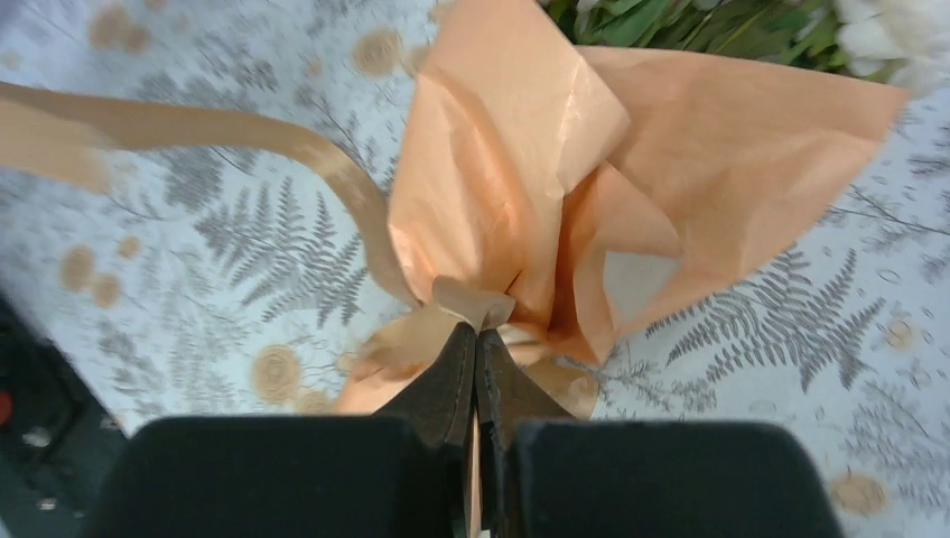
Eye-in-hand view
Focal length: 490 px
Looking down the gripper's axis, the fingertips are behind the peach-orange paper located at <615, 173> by 78 millimetres.
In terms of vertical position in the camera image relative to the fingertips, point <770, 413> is further down.
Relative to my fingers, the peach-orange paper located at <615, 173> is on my right.
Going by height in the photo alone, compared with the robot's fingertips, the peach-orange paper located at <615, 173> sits higher.
